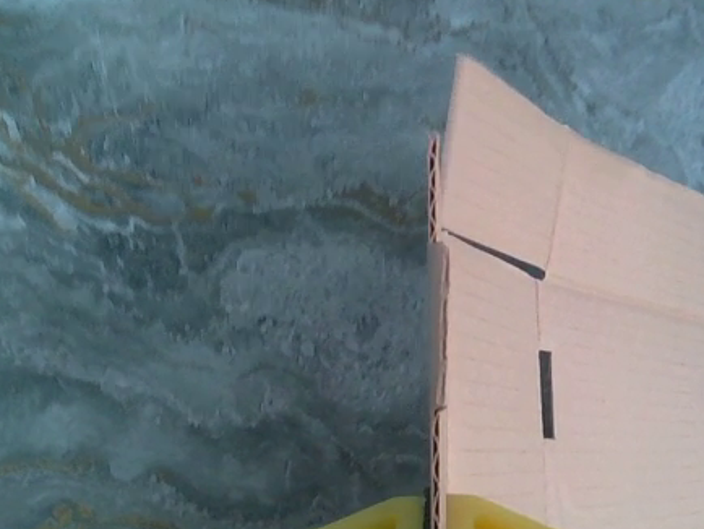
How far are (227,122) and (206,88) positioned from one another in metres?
0.012

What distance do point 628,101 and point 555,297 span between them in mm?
216

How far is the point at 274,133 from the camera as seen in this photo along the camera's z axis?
0.197 metres

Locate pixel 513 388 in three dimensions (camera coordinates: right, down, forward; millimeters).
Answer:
(35, 27, 133)

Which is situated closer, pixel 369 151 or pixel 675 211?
pixel 675 211

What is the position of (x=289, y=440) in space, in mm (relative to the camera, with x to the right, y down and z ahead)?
(-14, 42, 151)

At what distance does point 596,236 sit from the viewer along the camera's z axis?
0.523 ft

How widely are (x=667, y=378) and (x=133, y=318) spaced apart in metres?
0.143

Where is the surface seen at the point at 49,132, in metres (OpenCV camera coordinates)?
(-0.073, -0.032, 0.164)

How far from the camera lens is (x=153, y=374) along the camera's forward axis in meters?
0.145

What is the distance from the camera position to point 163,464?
0.136 m

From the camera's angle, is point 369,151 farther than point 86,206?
Yes

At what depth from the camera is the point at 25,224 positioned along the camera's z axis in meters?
0.150

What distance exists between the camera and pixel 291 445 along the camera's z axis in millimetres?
150

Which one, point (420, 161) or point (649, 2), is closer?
point (420, 161)

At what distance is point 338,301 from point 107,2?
108 millimetres

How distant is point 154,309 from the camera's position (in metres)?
0.153

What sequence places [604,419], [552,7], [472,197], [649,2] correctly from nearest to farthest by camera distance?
[472,197] < [604,419] < [552,7] < [649,2]

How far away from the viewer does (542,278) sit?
0.149 m

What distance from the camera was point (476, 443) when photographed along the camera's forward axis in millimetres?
120

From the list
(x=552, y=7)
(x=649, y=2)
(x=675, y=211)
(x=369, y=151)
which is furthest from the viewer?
(x=649, y=2)

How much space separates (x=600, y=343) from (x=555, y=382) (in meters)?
0.023
